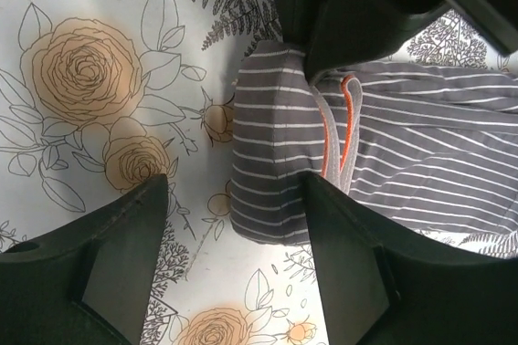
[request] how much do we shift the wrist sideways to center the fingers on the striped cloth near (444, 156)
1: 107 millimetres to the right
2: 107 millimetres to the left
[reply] 1: 107 millimetres to the right
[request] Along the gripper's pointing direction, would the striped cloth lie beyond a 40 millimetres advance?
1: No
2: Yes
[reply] 1: No
